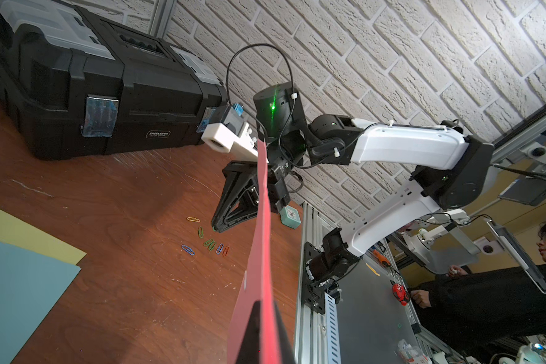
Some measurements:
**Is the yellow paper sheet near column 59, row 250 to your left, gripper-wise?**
Yes

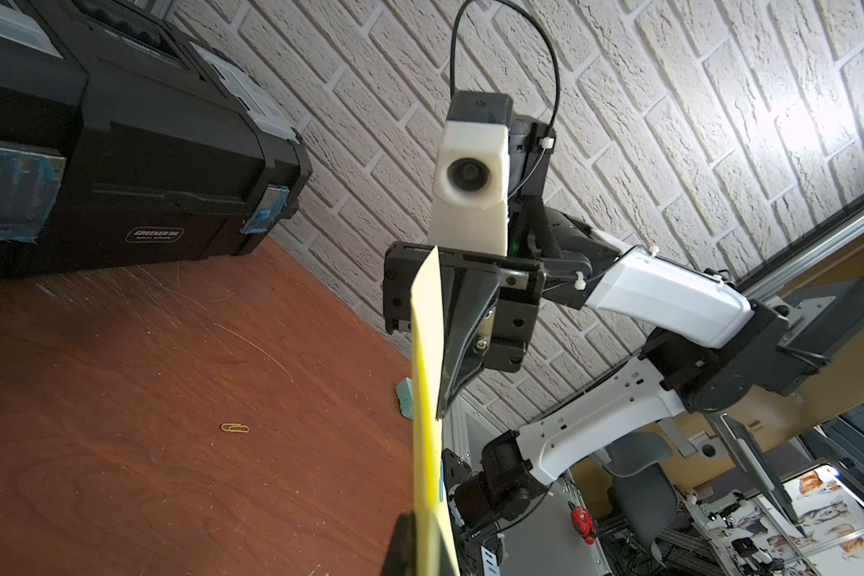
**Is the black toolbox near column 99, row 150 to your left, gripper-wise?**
Yes

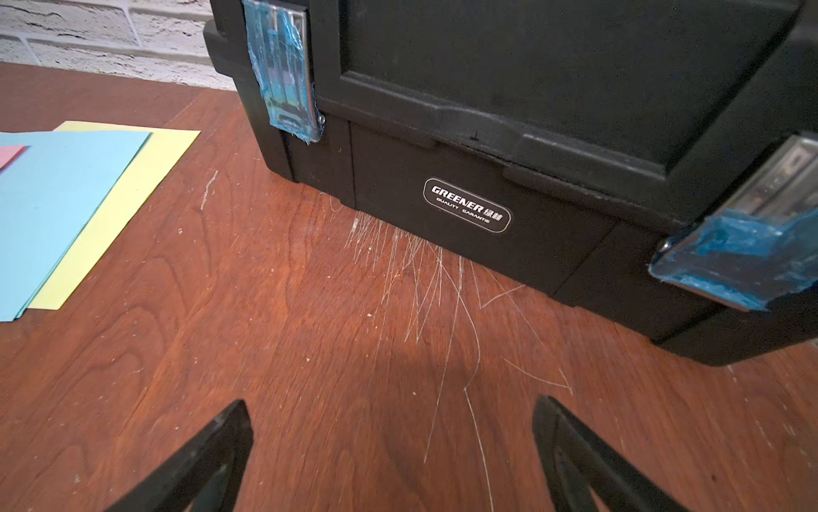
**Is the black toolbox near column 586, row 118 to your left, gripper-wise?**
No

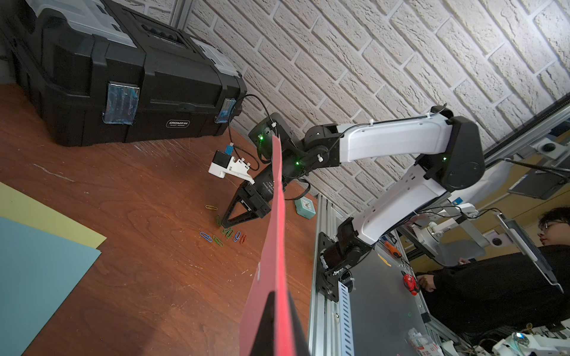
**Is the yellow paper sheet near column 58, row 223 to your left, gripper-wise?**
Yes

